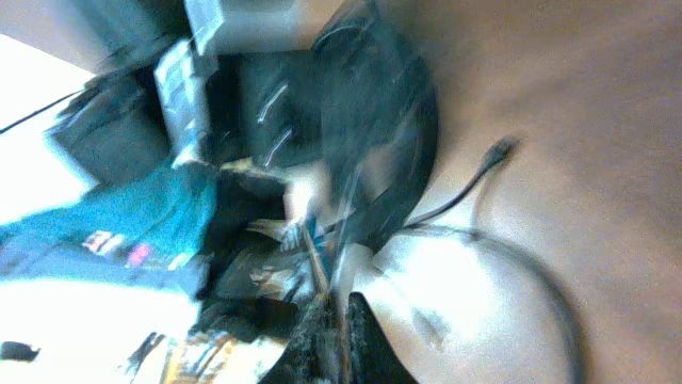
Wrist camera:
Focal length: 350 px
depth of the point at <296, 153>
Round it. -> The distance from the camera to the point at <296, 153> is 17 cm.
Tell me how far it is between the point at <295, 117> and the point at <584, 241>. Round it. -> The distance separating the point at <295, 117> and the point at <584, 241> is roughly 21 cm.
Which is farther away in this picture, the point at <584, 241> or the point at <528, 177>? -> Of the point at <584, 241> and the point at <528, 177>, the one with the larger depth is the point at <528, 177>.
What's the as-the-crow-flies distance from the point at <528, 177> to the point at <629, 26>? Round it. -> In the real scene, the point at <528, 177> and the point at <629, 26> are separated by 13 cm, point to point.
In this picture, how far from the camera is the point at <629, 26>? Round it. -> The point at <629, 26> has a depth from the camera of 25 cm.
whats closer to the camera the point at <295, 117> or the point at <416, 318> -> Of the point at <295, 117> and the point at <416, 318>, the shallower in depth is the point at <295, 117>.
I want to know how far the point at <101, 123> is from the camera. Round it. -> The camera is separated from the point at <101, 123> by 22 cm.
